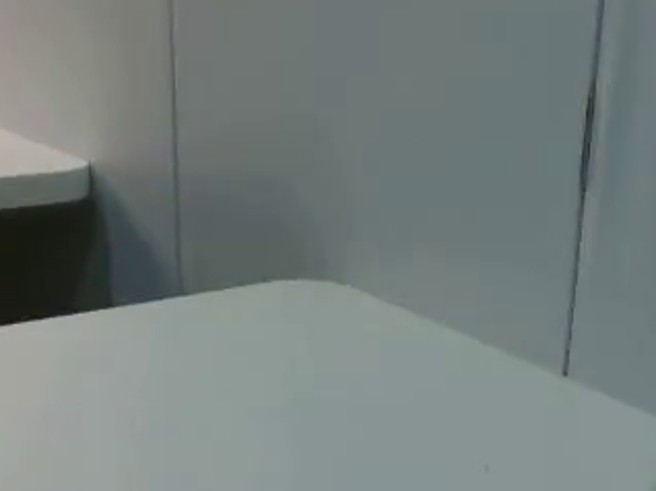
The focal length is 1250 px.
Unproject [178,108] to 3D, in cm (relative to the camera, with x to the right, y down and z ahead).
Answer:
(-10.1, -9.3, 89.2)

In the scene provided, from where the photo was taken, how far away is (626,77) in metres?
0.57

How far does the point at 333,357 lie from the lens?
2.076 feet

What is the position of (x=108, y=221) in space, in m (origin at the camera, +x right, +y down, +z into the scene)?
(-0.169, -0.017, 1.005)

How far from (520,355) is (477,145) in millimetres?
111

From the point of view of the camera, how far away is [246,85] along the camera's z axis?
0.82 metres

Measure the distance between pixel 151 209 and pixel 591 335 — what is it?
43.4 cm

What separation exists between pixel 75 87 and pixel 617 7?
1.824ft

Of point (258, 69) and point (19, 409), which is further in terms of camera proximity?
point (258, 69)

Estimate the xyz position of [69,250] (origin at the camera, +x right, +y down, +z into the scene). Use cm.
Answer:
(-21.2, 0.6, 106.8)

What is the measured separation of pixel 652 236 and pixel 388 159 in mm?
192

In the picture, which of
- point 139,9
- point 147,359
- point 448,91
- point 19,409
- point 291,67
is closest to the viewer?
point 19,409

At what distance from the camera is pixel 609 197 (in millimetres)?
583

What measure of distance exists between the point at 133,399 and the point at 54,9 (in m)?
0.53

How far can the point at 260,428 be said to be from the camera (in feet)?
1.78

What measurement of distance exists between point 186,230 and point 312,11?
221mm

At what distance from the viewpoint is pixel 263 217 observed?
2.714ft

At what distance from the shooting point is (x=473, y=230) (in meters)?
0.66

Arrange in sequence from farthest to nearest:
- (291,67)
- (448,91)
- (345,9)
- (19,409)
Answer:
1. (291,67)
2. (345,9)
3. (448,91)
4. (19,409)

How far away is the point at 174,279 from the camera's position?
0.94 meters

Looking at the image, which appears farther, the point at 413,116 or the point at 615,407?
the point at 413,116

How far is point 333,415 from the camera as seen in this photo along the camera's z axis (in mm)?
561

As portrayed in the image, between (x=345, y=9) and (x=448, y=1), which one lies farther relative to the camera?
(x=345, y=9)
